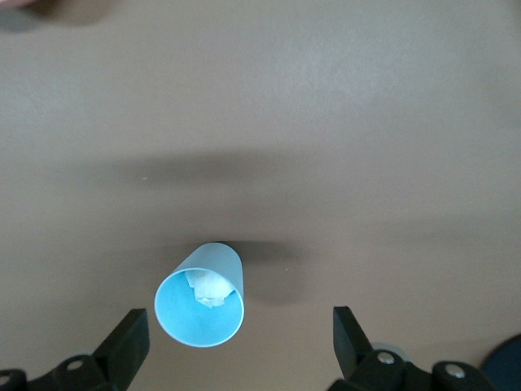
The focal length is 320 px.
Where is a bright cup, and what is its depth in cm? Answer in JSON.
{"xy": [199, 326], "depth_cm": 29.6}
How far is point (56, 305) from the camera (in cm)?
36.5
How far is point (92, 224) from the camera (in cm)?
33.7
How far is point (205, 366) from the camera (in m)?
0.376
